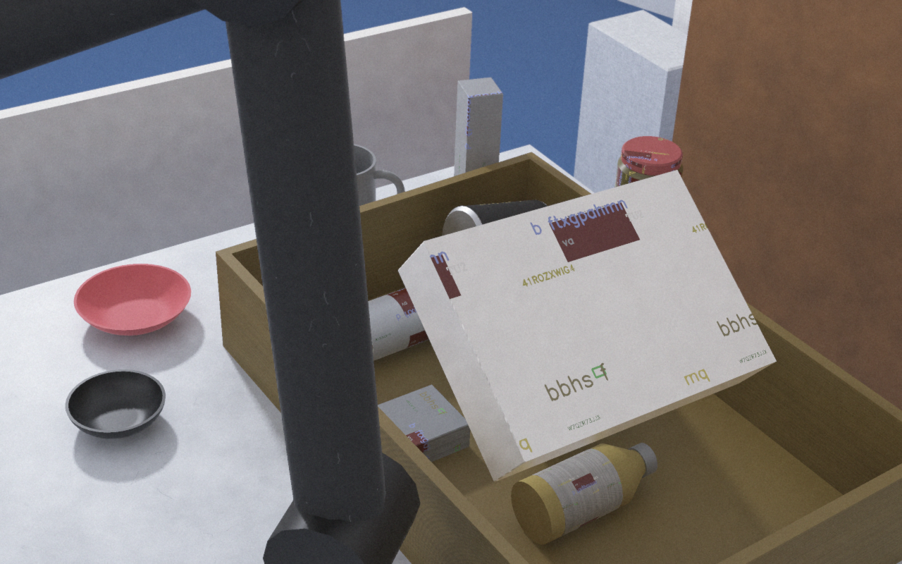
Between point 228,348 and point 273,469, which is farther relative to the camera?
point 228,348

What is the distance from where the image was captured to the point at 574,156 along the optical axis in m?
3.38

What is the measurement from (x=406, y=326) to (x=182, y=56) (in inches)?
101.54

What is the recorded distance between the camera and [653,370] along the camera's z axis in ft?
3.86

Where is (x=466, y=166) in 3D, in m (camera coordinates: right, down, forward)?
(0.018, -0.132, 1.547)

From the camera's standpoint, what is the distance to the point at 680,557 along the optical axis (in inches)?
47.02

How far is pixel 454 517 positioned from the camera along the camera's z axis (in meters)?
1.08

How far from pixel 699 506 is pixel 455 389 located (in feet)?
0.89

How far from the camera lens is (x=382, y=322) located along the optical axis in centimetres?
137.9

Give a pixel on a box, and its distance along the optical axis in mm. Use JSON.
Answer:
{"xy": [582, 319], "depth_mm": 1169}

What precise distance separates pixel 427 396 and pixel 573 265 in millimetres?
224

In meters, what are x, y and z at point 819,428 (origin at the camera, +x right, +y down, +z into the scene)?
(0.347, 0.137, 1.266)

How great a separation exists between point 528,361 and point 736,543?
267mm

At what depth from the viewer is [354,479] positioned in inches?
37.02

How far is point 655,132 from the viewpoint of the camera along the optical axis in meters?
2.88

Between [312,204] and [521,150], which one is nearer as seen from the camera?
[312,204]

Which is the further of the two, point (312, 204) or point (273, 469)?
point (273, 469)

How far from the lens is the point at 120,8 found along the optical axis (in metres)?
0.77
